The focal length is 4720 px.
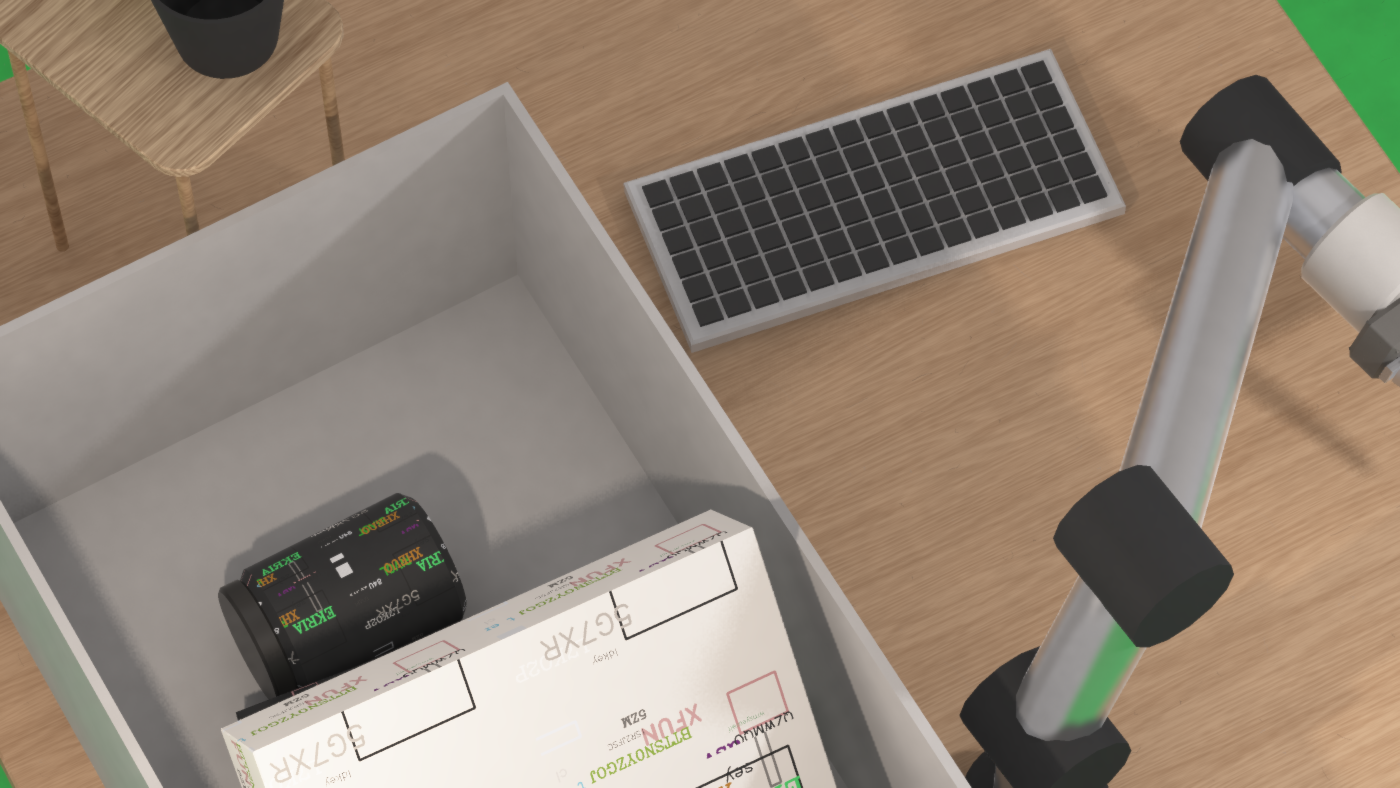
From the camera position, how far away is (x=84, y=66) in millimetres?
2821

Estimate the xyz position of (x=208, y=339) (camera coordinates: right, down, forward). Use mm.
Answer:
(-304, -34, 2925)

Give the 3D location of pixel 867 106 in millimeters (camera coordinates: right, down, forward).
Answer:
(110, -190, 3114)

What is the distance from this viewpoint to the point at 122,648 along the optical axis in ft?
9.636

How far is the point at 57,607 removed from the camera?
270.9 centimetres

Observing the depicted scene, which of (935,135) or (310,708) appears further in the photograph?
(935,135)

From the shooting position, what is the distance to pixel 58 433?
9.581ft

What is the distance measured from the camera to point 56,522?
2980mm

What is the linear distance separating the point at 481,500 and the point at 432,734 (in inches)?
14.93

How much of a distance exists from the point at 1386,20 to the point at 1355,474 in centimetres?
113.4

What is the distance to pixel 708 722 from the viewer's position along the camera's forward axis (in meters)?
2.693

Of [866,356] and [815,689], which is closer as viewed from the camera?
[815,689]

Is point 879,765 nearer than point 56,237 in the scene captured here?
Yes

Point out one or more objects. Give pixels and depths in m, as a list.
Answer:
- jar [343, 596]: 2.858 m

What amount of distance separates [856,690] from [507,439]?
14.10 inches

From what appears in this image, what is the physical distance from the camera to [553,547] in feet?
9.741

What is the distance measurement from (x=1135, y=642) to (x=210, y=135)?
632 millimetres

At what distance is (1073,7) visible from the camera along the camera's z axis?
316.6cm
